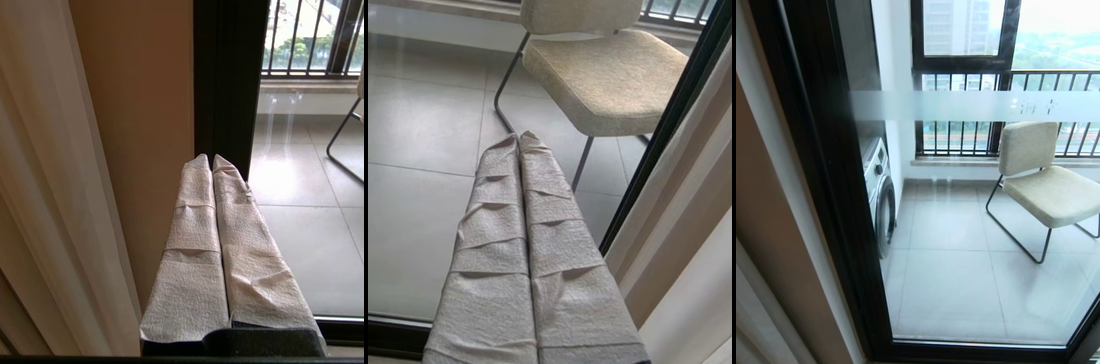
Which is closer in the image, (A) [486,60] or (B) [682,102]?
(B) [682,102]

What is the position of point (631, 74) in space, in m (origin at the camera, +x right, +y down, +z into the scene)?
(0.270, -0.360, 1.586)

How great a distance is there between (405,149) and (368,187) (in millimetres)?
226

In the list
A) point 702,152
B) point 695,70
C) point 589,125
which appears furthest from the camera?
point 589,125

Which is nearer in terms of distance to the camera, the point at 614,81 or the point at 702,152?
the point at 702,152

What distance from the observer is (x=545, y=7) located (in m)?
1.604

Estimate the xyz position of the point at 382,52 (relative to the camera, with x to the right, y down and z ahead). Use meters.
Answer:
(-0.775, -0.599, 2.006)

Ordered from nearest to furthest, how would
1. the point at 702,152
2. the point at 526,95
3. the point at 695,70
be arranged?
the point at 702,152 → the point at 695,70 → the point at 526,95

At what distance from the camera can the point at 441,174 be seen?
160.8 cm

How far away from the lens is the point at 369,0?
1904 millimetres

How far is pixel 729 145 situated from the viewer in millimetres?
448

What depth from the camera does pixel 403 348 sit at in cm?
111.5

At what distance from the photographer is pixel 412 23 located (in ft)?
6.549

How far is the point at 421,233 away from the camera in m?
1.416

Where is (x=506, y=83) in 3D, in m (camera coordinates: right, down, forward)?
(-0.195, -0.430, 1.990)

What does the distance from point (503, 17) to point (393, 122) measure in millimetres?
712

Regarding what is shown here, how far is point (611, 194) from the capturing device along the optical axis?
1725mm

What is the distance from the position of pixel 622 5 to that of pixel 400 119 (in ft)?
3.147

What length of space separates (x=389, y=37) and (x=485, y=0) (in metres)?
0.480

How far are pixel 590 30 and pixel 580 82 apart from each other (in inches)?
14.65

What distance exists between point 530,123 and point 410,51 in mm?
697

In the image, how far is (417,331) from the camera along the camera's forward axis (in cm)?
109.5
